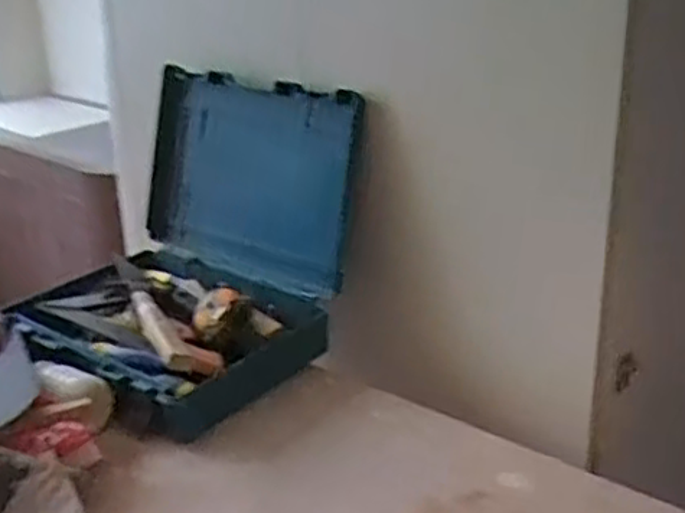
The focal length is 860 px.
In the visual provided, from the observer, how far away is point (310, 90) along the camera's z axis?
1257 mm

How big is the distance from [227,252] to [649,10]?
933 millimetres

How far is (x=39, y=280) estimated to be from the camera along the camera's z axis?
2.162m

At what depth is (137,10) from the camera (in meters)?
1.405

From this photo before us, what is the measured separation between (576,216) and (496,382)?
1.202 ft

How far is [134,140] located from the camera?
4.903ft

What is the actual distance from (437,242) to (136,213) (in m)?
0.741

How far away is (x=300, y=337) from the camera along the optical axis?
117.1 cm

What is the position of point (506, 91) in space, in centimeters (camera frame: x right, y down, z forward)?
(13.4, -13.5, 70.4)

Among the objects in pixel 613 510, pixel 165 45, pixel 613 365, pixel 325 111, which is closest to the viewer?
pixel 613 510

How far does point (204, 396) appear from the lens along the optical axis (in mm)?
1081

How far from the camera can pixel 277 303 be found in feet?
4.224

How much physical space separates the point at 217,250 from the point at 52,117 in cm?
136.1

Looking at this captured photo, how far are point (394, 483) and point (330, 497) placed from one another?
7.6cm

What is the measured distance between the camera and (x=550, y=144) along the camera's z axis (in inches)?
29.80

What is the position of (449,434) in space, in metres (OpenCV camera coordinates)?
(0.131, 0.218, 1.056)

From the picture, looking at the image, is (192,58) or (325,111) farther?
(192,58)

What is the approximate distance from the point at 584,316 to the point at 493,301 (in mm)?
106

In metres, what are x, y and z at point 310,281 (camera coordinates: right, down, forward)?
(-0.047, 0.037, 1.254)

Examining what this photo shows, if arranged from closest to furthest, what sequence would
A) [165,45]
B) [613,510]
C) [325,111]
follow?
[613,510]
[325,111]
[165,45]

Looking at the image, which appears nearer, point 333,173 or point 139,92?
point 333,173

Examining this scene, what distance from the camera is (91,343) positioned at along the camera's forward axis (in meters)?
1.160

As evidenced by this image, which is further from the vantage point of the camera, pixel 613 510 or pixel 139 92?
pixel 139 92
